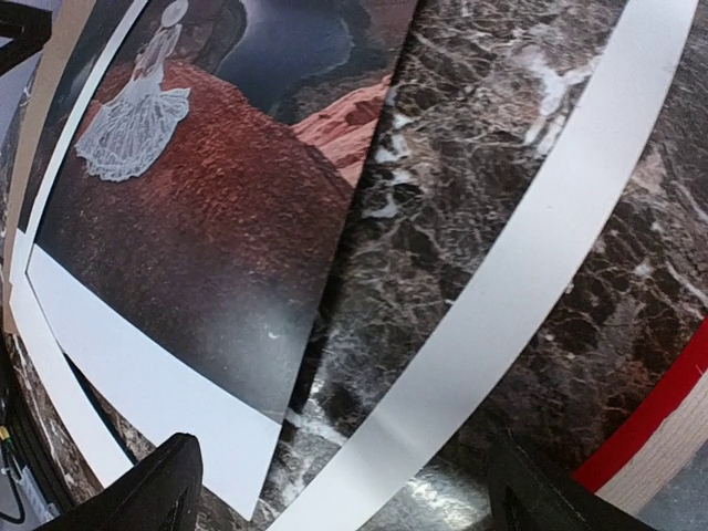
[request] From where the camera stands, is the point at <33, 342> or the point at <218, 99> closer? Reply in plain English.
[reply] Pretty sure it's the point at <218, 99>.
[request] Which one is farther, camera-wise: the point at <110, 269> or the point at <147, 493>? Reply in plain English.
[reply] The point at <110, 269> is more distant.
[request] Estimate, in the real 3D scene, the distance from the point at <293, 19> to the point at <33, 342>. Round it. Reply in plain English.
[reply] Somewhere around 11 in.
[request] More than 3 in between the camera and the point at <177, 324>?
[reply] yep
